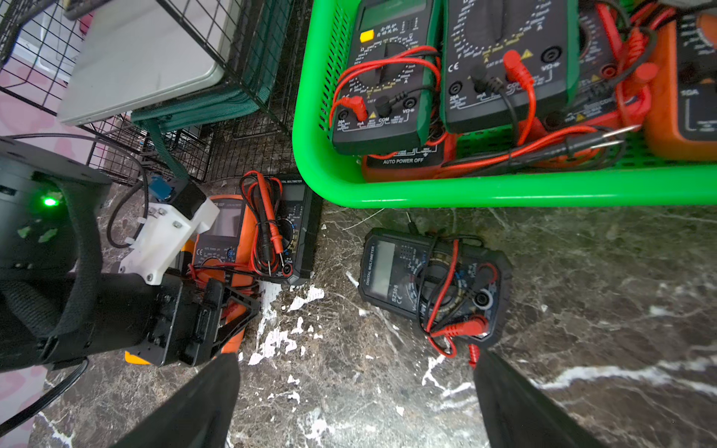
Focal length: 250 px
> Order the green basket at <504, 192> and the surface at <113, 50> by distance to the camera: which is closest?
the green basket at <504, 192>
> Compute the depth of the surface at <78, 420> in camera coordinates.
roughly 15.0 inches
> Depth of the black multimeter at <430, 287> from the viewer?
roughly 7.6 inches
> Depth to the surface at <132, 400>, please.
roughly 13.7 inches
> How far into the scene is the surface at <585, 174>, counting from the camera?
roughly 5.0 inches
